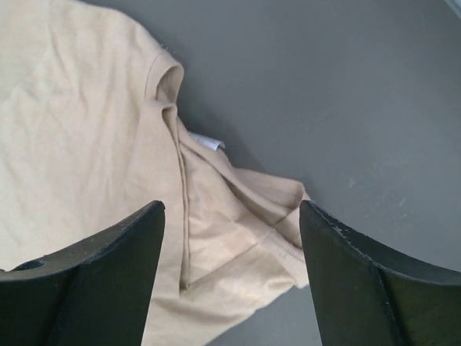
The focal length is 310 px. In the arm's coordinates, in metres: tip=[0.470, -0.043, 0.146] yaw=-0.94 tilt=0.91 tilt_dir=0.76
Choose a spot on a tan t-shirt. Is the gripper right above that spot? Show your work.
Tan t-shirt: pixel (91, 143)
Going straight down, the gripper lands at: (254, 193)
Offset right in the image ≈ -0.157 m
Offset up in the image ≈ 0.044 m
Image right, in the arm's axes = (cos(yaw), sin(yaw)) = (cos(-0.94), sin(-0.94)) = (0.590, -0.808)
Image up, in the arm's axes = (-sin(yaw), cos(yaw)) = (0.808, 0.590)
Move = offset right × image right + offset up × image up = -0.157 × (0.590, -0.808) + 0.044 × (0.808, 0.590) = (-0.057, 0.153) m
Goal = tip + move = (0.470, -0.043) + (-0.057, 0.153) = (0.413, 0.110) m
Length of the move = √((-0.057)² + 0.153²) = 0.163 m
Lined up (within 0.02 m)? 0.163 ≥ 0.02, so no
